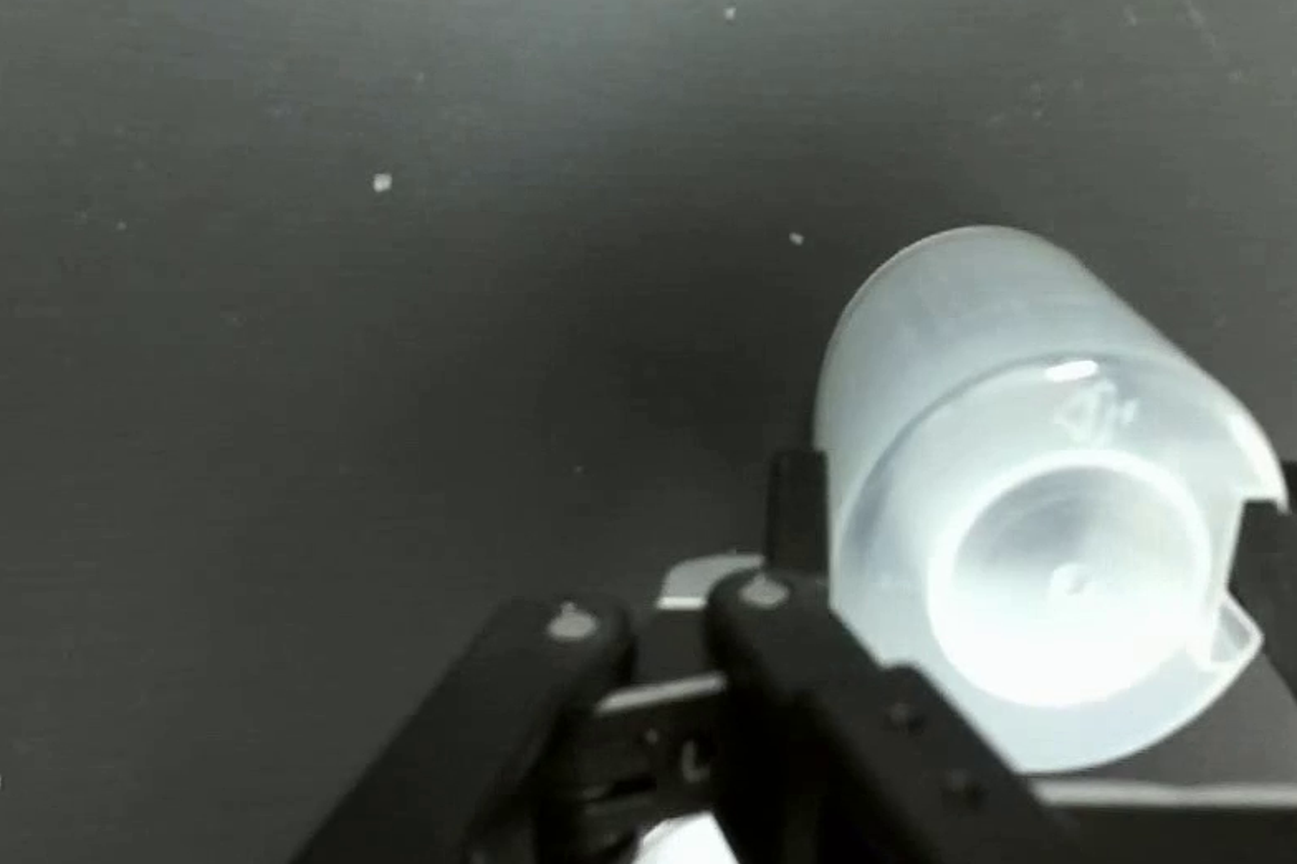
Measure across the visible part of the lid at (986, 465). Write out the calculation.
Real size ≈ 7.5 cm
Edges: (833, 333), (1235, 679)
Apparent size = sqrt((1235 - 833)^2 + (679 - 333)^2) = 530 px
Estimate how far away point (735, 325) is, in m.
0.19
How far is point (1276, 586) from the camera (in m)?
0.15
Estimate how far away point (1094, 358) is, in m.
0.15
